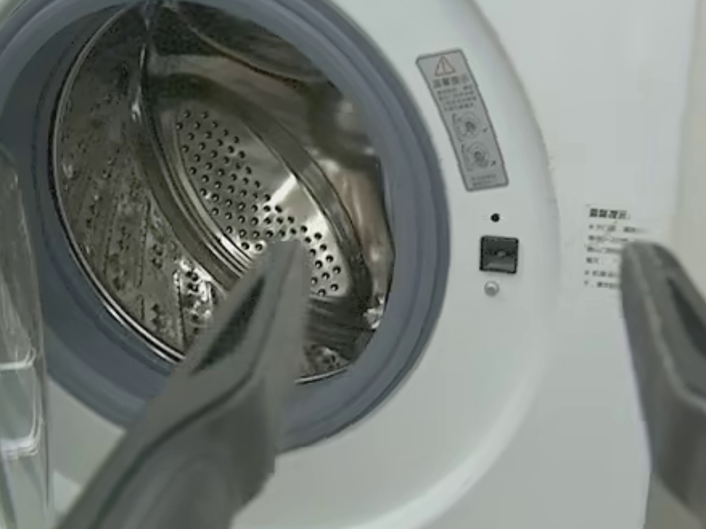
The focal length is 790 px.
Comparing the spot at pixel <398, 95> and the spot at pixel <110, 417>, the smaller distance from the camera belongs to the spot at pixel <398, 95>.
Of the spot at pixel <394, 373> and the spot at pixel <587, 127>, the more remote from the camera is the spot at pixel <394, 373>.
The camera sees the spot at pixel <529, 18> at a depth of 0.393 m.
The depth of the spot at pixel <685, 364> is 0.085 m.
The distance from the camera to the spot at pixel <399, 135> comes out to 0.459 m.
